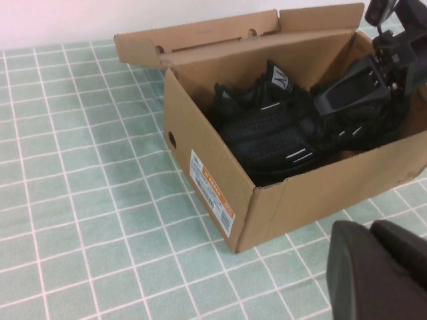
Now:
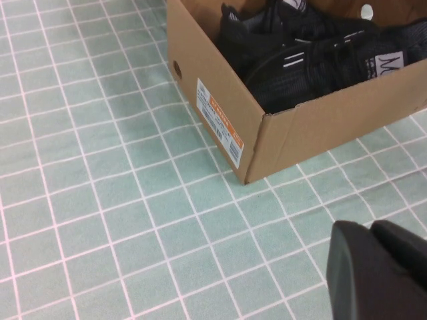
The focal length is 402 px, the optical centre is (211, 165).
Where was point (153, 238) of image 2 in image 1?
[141, 309]
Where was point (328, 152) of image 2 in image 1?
[316, 222]
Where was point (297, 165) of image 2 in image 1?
[287, 235]
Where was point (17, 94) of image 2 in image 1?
[15, 159]
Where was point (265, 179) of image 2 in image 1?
[255, 249]
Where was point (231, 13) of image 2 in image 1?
[224, 92]
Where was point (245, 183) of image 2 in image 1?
[235, 252]
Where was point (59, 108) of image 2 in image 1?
[56, 174]
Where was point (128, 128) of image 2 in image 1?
[122, 194]
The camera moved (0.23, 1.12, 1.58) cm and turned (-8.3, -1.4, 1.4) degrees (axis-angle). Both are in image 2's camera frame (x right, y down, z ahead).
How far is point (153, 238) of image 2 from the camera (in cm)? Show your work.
Same point in image 1: (141, 309)
Lens distortion: small
With the camera's turn undone = (141, 309) rotated by (8.3, 1.4, -1.4) degrees = (156, 247)
Parallax in y = 247 - 238 = 9 px, too small to triangulate
Depth by eye ≈ 42.3 cm
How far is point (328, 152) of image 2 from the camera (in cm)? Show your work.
Same point in image 1: (316, 222)
Lens distortion: small
With the camera's turn undone = (316, 222) rotated by (8.3, 1.4, -1.4) degrees = (326, 161)
Parallax in y = 161 - 152 = 9 px, too small to triangulate
Depth by eye ≈ 50.2 cm
